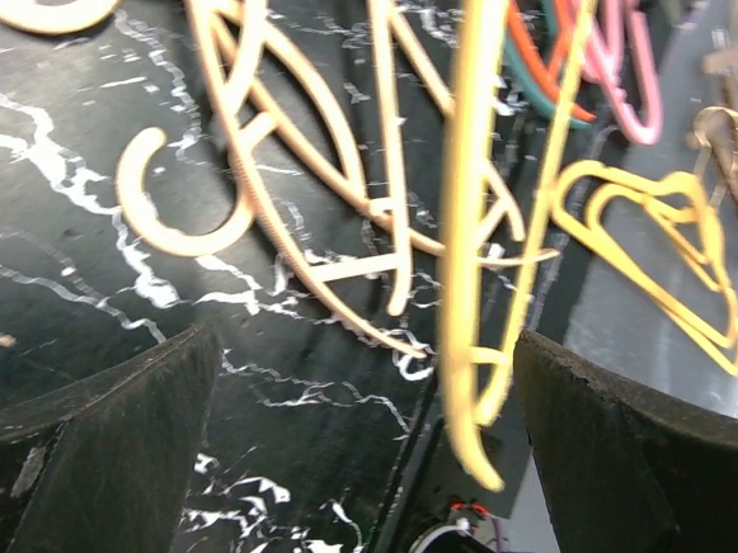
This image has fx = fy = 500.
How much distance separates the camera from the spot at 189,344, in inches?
5.1 in.
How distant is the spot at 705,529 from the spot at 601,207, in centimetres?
43.0 cm.
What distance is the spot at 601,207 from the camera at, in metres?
0.450 m.
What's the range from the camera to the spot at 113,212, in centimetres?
22.6 cm.
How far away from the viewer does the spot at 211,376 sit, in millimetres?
147 mm.
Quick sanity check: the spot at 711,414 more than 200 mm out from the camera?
No.
